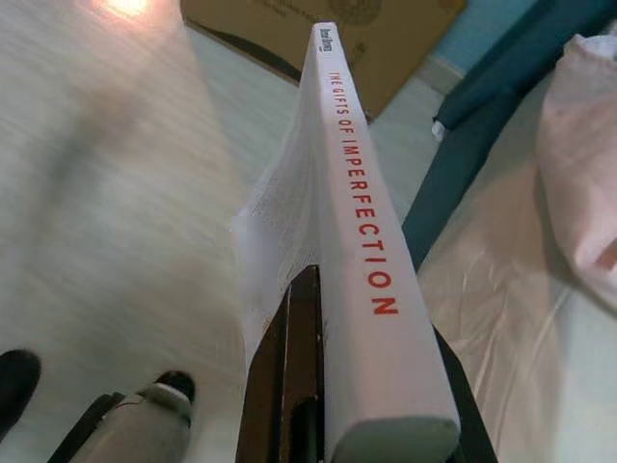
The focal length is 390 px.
The range from the camera to the spot at pixel (361, 168) is 100 mm.
From the camera's viewpoint, the farther of the spot at pixel (66, 224) and the spot at pixel (492, 289) is the spot at pixel (66, 224).
Given the spot at pixel (513, 232) and the spot at pixel (610, 216), the farther one from the lens is the spot at pixel (513, 232).
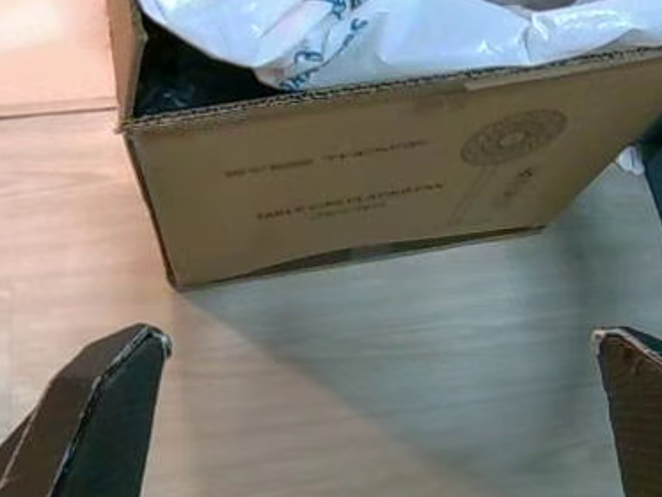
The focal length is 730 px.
The range from the camera to the spot at pixel (116, 272) is 767 mm.
From the camera's viewpoint, the farther of the spot at pixel (652, 258) and the spot at pixel (141, 173) is the spot at pixel (652, 258).
Given the spot at pixel (419, 110) and the spot at pixel (142, 435), the farther one from the lens is the spot at pixel (419, 110).
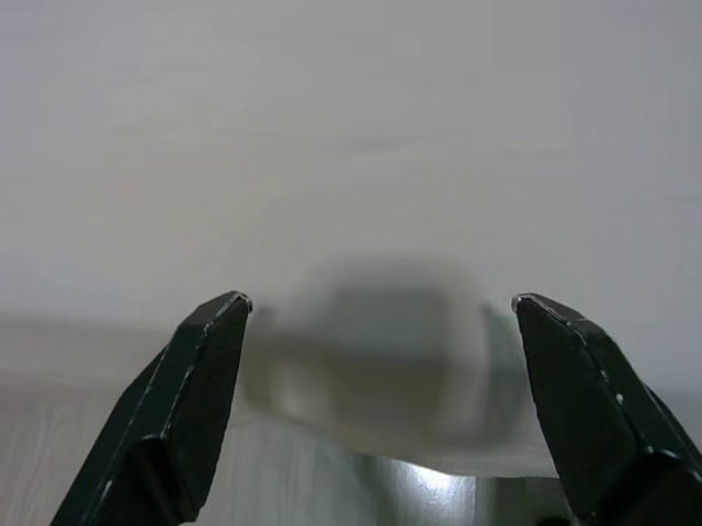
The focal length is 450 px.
The range from the camera to the spot at pixel (601, 492) is 72 mm.
From the camera's viewpoint, the farther of the spot at pixel (264, 389) and the spot at pixel (561, 367) is the spot at pixel (264, 389).
Given the spot at pixel (499, 313) and the spot at pixel (666, 483), the farther one from the lens is the spot at pixel (499, 313).
